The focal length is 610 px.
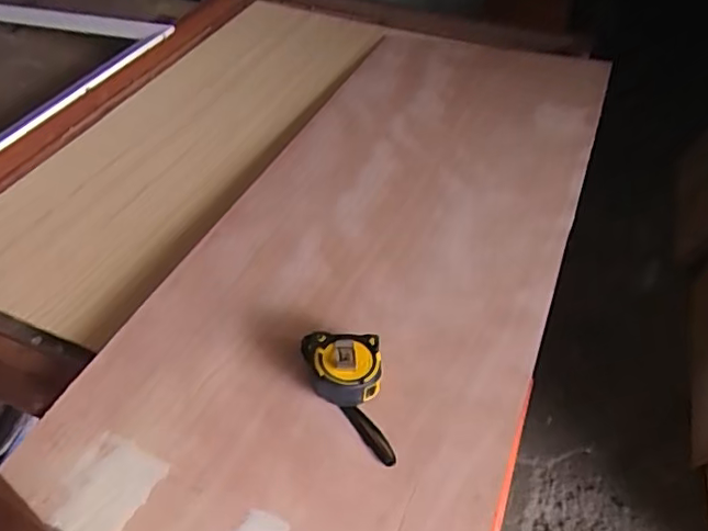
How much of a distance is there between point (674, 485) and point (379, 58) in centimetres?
117.6

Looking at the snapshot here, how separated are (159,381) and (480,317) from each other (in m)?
0.345

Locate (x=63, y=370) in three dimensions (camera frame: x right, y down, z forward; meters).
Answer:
(-0.315, 0.114, 0.640)

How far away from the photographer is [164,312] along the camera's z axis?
2.156 ft

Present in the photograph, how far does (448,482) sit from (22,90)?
3.398 feet

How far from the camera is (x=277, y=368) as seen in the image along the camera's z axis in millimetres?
612

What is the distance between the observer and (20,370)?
0.629 meters

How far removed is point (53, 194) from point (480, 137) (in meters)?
0.641

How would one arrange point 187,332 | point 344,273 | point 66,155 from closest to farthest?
point 187,332
point 344,273
point 66,155

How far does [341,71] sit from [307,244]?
520 mm

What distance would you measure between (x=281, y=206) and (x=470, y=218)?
0.244 m

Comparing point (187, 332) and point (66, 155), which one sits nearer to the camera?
point (187, 332)

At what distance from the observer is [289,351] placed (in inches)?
24.61

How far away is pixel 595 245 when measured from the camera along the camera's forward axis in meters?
1.695

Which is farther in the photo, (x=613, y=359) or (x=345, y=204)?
(x=613, y=359)

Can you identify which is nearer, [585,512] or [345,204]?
[345,204]

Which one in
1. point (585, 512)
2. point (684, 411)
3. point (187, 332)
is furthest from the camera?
point (684, 411)

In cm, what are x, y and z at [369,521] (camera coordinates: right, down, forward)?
(1.2, 20.8, 49.8)

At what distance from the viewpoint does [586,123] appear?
3.054 feet

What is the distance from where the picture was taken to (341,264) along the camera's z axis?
731 millimetres

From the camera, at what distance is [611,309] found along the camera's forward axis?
165.9 centimetres

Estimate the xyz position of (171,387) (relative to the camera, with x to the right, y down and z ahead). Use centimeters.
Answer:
(-17.9, 12.0, 58.8)

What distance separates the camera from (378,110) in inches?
39.34
